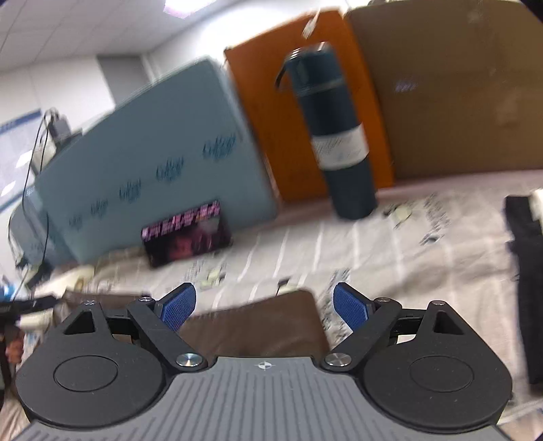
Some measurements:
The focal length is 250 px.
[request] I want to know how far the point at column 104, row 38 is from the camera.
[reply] 76.7 inches
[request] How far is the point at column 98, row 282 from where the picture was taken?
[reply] 15.5 inches
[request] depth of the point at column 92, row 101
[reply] 87.6 inches
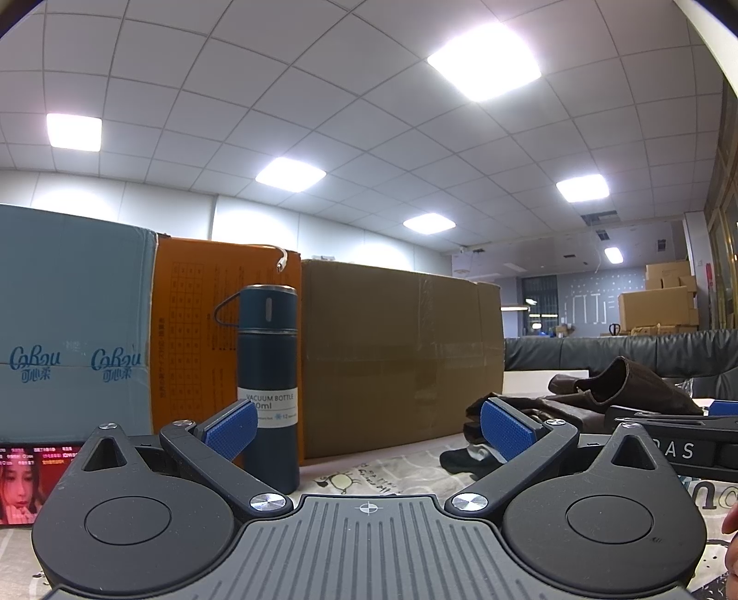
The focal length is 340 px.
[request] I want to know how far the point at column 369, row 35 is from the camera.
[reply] 58.5 inches
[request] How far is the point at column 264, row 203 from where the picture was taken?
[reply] 155.8 inches
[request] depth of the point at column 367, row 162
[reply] 121.4 inches
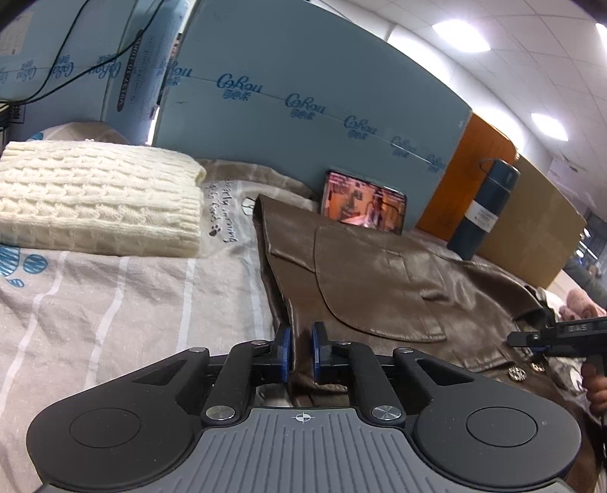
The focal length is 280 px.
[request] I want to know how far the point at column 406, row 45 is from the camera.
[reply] 113.6 inches
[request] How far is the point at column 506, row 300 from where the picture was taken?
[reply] 12.8 inches
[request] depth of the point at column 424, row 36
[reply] 107.3 inches
